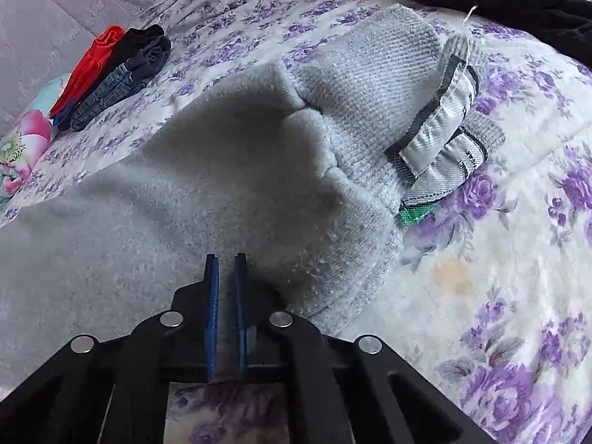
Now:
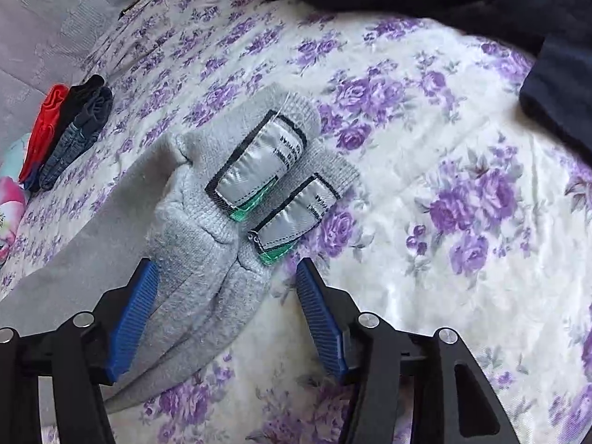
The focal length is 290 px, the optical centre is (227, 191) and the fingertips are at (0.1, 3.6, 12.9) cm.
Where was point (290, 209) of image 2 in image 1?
[437, 163]
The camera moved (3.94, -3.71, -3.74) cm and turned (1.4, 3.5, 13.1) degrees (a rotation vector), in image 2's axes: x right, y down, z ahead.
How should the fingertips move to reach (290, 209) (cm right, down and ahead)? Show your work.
Same point in image 1: (437, 163)
Lens distortion: too large to triangulate
Depth ~ 12.8 cm
Right of the camera = (x - centre x) * depth / focal length = (290 - 227) * 12.8 / 290 = 2.8 cm
Down from the camera = (y - centre y) * depth / focal length = (209 - 191) * 12.8 / 290 = 0.8 cm
Offset = (right, down, depth) - fingertips = (2.8, 0.8, 12.8) - (0.1, 3.6, 12.9) = (2.7, -2.8, -0.1) cm
Would closing now pinch that exact spot? no
